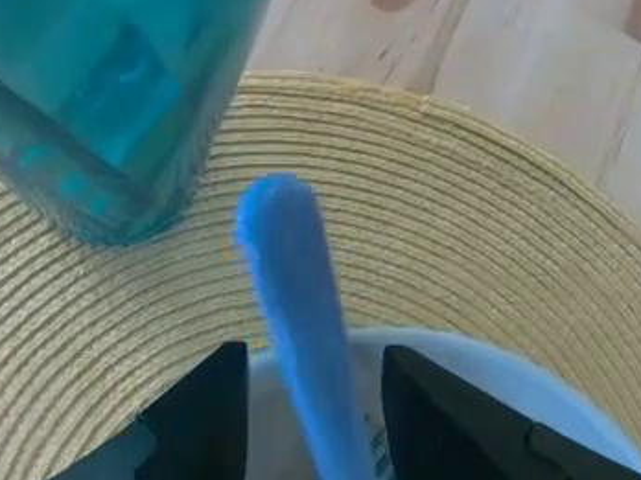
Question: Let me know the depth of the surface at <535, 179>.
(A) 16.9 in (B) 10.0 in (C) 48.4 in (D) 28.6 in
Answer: B

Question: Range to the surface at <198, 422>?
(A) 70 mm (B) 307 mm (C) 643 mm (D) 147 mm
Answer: A

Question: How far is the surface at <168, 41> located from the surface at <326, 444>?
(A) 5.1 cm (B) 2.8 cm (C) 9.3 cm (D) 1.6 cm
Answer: C

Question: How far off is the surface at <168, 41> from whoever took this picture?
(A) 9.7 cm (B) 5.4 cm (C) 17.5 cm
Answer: A

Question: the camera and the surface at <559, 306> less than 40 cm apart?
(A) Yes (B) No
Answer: A

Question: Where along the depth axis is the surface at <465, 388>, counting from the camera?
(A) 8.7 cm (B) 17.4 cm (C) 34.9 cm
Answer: A

